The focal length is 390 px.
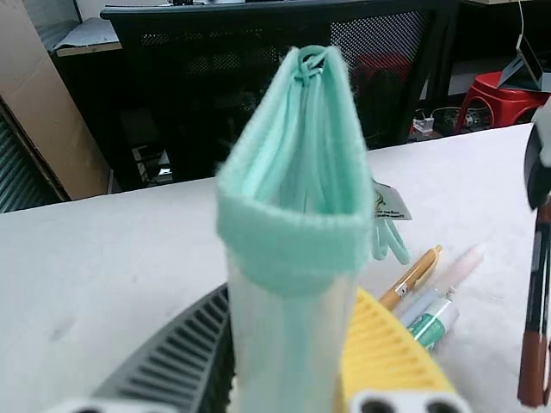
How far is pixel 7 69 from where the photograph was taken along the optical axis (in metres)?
0.867

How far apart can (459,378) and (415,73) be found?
0.494m

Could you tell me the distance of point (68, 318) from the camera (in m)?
0.323

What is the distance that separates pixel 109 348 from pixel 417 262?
259 millimetres

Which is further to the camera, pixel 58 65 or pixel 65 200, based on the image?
pixel 58 65

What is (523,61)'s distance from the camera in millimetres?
1436

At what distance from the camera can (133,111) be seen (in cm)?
165.5

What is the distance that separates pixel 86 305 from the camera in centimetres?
33.4

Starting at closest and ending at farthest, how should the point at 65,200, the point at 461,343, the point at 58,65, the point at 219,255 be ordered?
the point at 461,343 → the point at 219,255 → the point at 65,200 → the point at 58,65

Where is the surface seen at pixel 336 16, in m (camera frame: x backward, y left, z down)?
(-0.485, -0.075, -0.236)

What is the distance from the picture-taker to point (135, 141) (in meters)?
1.707

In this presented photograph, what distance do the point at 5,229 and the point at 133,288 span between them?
0.649 feet

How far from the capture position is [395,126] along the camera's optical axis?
27.54 inches

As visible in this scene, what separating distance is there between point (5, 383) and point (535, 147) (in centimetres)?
38.8

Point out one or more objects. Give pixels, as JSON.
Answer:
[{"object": "mint pouch", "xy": [288, 224]}]

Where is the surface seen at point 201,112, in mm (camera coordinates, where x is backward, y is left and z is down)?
(-585, 112, -142)

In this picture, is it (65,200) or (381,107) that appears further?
(65,200)

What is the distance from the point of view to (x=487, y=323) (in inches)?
11.32
